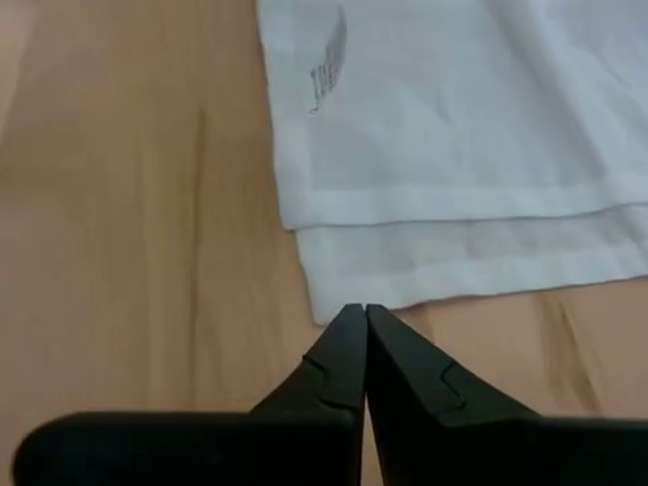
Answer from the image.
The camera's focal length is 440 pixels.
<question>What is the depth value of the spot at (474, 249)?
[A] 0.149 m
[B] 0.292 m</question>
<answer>[A]</answer>
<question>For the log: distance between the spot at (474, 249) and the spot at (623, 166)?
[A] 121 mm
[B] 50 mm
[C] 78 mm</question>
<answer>[C]</answer>
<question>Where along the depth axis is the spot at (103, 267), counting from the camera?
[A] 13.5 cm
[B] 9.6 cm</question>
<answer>[A]</answer>
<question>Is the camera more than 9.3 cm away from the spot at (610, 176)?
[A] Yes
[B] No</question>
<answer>[A]</answer>
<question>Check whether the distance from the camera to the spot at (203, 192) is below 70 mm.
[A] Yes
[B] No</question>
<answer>[B]</answer>
